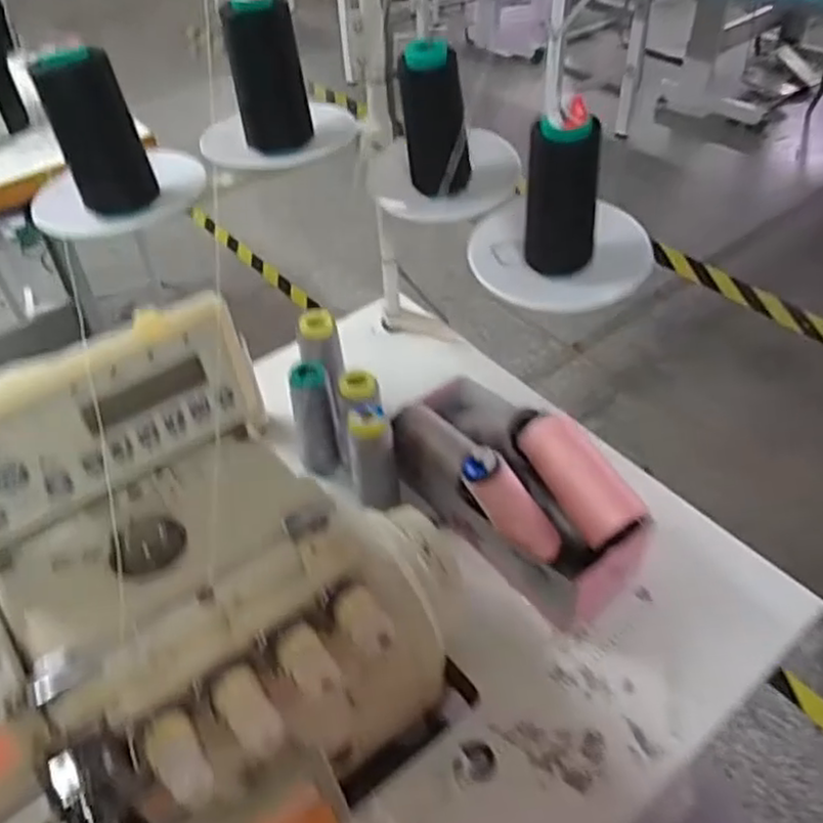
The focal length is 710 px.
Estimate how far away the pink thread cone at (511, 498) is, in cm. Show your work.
Edge pixels: (469, 454), (551, 563)
Real span ≈ 9.7 cm
Span in pixels = sqrt((551 - 469)^2 + (563 - 454)^2) = 136 px
Distance = focal length * real span / span in pixels = 710 * 9.7 / 136 = 50.6 cm
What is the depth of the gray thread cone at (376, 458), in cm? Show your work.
Edge pixels: (364, 406), (380, 510)
Real span ≈ 8.5 cm
Span in pixels = sqrt((380 - 364)^2 + (510 - 406)^2) = 105 px
Distance = focal length * real span / span in pixels = 710 * 8.5 / 105 = 57.5 cm
